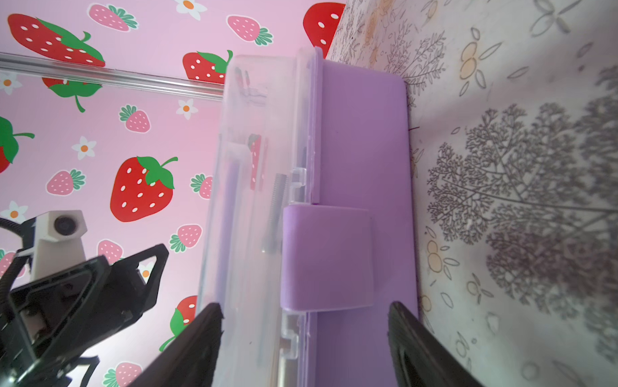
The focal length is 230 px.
How much distance separates the camera from point (399, 243)? Reply in plain English.
Answer:
Estimated at 0.140 meters.
Tell me how much more distant the lilac latch near (328, 255) is than point (559, 272). Reply in plain English.
Answer:
by 0.043 meters
depth of point (98, 164)
Reply in plain English.
Answer:
Looks like 0.644 meters.
How far does the camera sit from point (292, 169)? Reply in plain English.
Answer:
Roughly 0.130 meters from the viewpoint.
